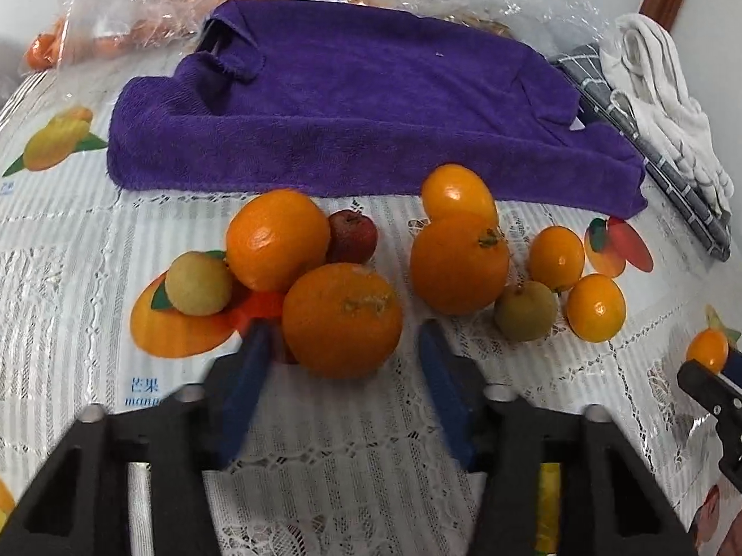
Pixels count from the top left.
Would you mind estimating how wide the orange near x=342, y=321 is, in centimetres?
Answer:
3.9 centimetres.
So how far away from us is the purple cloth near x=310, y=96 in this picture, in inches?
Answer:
8.5 inches.
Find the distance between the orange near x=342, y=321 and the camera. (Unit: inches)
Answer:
4.1 inches.
